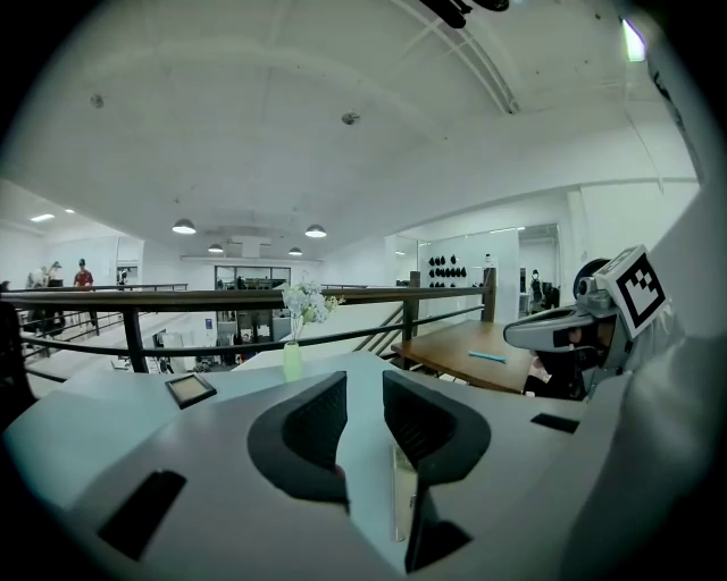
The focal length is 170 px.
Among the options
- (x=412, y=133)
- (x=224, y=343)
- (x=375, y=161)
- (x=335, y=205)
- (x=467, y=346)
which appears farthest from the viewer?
(x=224, y=343)

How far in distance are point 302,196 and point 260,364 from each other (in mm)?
3637

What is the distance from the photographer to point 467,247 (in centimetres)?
372.3

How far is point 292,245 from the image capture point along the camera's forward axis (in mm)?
5387

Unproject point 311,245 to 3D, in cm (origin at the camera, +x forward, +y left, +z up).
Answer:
(569.9, 183.3, 150.0)

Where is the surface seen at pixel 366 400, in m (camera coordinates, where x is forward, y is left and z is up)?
(0.396, -0.005, -0.289)

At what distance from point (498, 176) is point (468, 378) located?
242.2 cm

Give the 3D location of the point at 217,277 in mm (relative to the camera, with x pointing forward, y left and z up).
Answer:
(4741, 4984, 381)

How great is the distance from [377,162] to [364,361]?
3570 mm

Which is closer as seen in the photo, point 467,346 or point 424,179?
point 467,346

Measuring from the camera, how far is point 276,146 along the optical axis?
6.958ft

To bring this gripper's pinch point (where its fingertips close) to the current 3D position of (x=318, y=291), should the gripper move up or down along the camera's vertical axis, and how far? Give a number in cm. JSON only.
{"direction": "up", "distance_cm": 4.7}

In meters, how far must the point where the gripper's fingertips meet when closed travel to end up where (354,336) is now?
0.77

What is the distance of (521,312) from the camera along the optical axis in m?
3.13

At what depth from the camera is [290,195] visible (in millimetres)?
3491

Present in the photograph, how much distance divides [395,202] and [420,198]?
573mm

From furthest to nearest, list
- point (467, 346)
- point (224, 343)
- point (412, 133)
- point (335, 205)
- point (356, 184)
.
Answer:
1. point (224, 343)
2. point (335, 205)
3. point (356, 184)
4. point (412, 133)
5. point (467, 346)

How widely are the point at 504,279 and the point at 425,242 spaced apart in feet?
7.68

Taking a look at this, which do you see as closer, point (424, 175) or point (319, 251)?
point (424, 175)

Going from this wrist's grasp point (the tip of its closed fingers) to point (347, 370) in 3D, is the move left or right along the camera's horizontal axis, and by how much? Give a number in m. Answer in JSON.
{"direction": "left", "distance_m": 0.068}

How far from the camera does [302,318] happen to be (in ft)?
1.33

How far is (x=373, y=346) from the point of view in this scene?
2277 mm

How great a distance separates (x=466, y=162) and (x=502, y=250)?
214.9 centimetres

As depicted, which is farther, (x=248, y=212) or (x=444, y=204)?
(x=248, y=212)

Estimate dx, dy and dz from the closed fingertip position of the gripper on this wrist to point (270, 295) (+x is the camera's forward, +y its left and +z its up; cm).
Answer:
(49.7, 36.7, 2.7)

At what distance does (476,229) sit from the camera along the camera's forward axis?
3.44 meters

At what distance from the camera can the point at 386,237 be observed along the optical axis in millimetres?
3751
